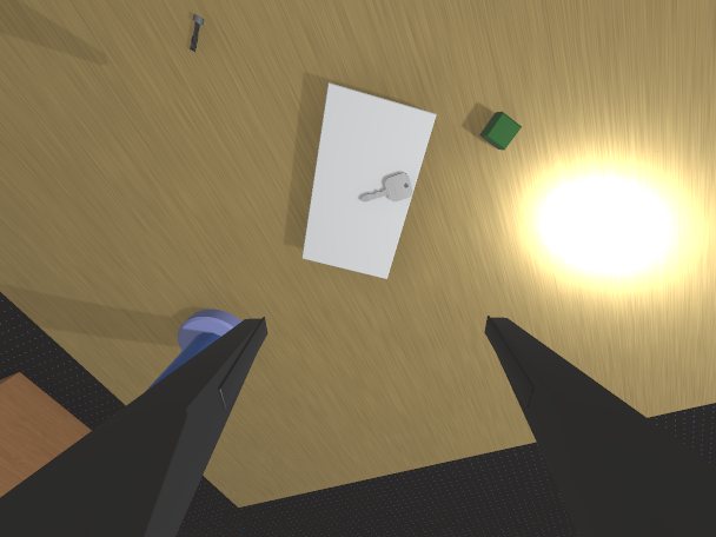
Tell me the sideways distance I'd have to cover to line up with the key. Use m.

0.016 metres to the right

Along the line the hand is pointing, how far ahead of the fingertips does the bolt lie in m?

0.241 metres

gripper to the box located at (358,170): go left or go right?

left

Am I supposed to move up or down in my camera frame to point at the point at (622,140)?

up

How much should the claw move across and up or down to aim at the cube located at (501,131) in m?

0.109 metres to the right / 0.057 metres up

Compute the lateral displacement of the bolt from the center of the fingertips. Use m.

0.150 metres to the left

